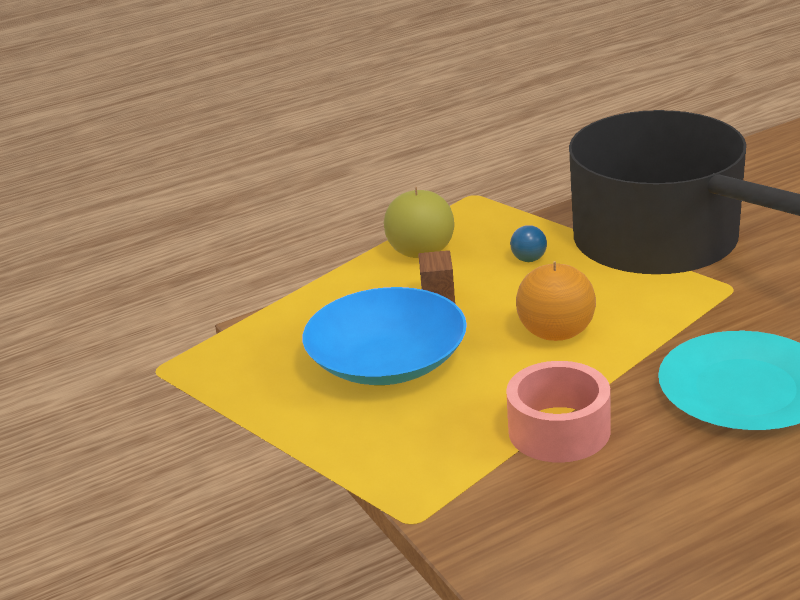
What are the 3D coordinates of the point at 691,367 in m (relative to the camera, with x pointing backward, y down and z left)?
(-1.320, 0.067, -0.291)

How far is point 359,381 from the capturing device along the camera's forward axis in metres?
1.317

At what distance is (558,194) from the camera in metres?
3.031

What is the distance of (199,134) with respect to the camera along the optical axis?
11.499ft

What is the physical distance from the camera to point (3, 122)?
3.696m

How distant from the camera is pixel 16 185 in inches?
131.03

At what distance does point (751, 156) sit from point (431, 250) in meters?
0.481

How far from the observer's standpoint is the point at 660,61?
12.023ft

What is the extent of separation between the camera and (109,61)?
4045 millimetres

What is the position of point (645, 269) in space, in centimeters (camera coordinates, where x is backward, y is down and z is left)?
(-149.4, -3.4, -27.7)

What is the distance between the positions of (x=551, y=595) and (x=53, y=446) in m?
1.484

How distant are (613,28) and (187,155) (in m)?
1.359

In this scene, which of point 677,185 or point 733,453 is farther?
point 677,185

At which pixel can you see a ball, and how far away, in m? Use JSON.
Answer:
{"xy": [528, 243], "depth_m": 1.515}

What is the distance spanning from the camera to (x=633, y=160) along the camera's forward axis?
1630 mm

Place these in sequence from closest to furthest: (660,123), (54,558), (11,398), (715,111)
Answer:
(660,123), (54,558), (11,398), (715,111)

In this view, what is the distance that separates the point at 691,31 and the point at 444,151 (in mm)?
1011
